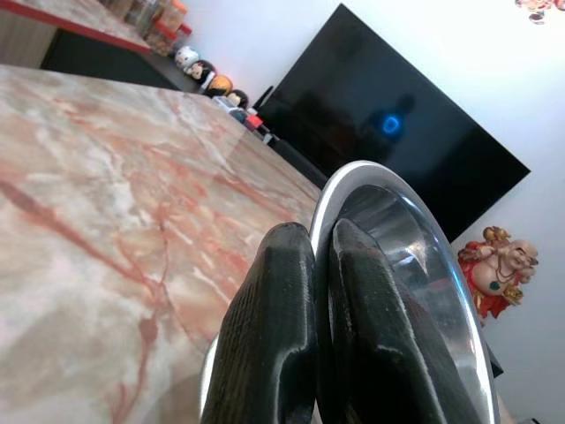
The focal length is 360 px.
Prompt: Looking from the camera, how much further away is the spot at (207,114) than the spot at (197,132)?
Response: 14.9 centimetres

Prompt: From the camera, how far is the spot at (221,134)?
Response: 76.0 centimetres

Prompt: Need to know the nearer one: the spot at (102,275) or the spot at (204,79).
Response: The spot at (102,275)

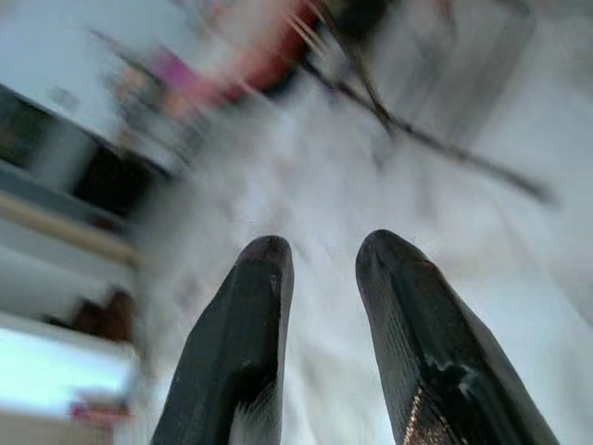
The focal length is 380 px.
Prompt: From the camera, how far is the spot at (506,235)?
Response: 89.0 centimetres

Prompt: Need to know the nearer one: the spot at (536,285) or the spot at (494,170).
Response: The spot at (536,285)

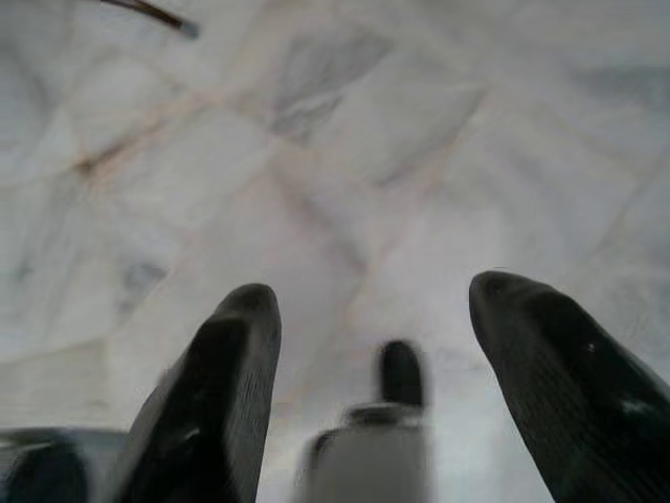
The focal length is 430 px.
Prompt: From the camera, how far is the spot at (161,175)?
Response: 79.5 centimetres

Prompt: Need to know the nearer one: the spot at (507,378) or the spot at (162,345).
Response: The spot at (507,378)

